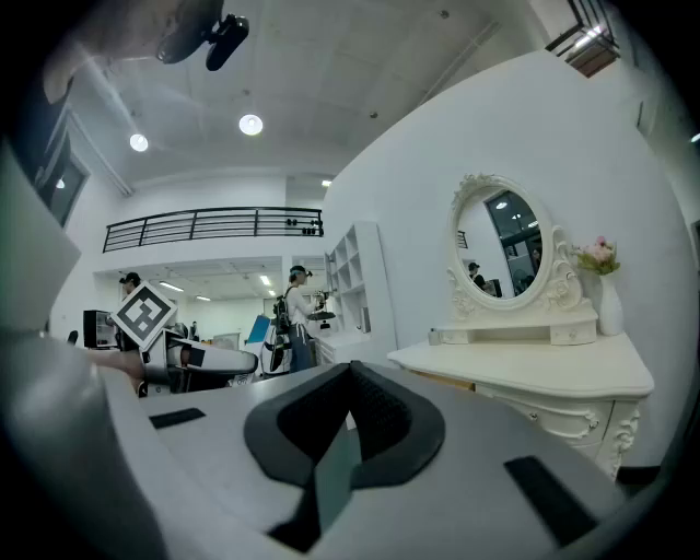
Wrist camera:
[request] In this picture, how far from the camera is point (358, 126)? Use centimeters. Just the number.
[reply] 353.4
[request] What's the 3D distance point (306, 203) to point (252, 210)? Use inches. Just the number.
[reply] 57.9
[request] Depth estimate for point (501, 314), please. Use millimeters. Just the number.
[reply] 603
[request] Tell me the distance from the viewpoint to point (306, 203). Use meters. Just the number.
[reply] 4.260
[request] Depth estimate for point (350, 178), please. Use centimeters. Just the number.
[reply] 222.0
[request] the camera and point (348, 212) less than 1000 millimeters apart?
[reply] No
